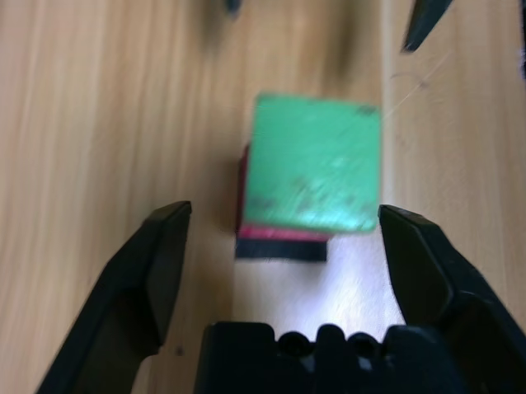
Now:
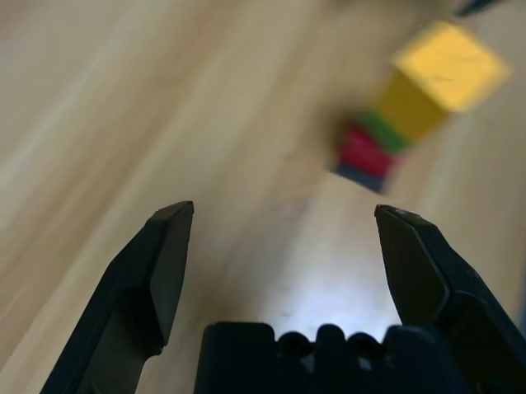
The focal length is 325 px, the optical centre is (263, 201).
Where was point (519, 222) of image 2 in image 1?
[510, 224]
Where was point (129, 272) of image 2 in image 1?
on the gripper
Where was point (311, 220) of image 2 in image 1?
hidden
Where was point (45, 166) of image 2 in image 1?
out of view
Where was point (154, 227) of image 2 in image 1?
on the gripper
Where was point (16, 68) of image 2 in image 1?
out of view
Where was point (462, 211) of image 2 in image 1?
hidden
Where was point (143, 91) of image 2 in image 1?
out of view
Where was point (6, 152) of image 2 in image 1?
out of view
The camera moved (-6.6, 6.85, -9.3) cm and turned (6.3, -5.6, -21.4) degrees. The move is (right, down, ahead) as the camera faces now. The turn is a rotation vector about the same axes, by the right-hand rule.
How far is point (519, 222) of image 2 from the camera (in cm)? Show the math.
Same point in image 1: (510, 224)
Lens distortion: small
Without the rotation = (510, 224) rotated by (-6.3, 5.6, 21.4) degrees = (536, 369)
Disparity in y = 369 - 222 = 147 px
Pixels from centre = 369 - 201 = 168 px
Depth = (focal length × move down - pixels from centre × move ahead) / disparity = (325 × 6.85 - 168 × (-9.3)) / 147 = (2226.25 - (-1562.4)) / 147 = 3788.65 / 147 = 25.8 cm
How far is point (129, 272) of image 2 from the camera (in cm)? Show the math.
Same point in image 1: it moves with the camera, so can't triangulate
Depth ≈ 7.8 cm
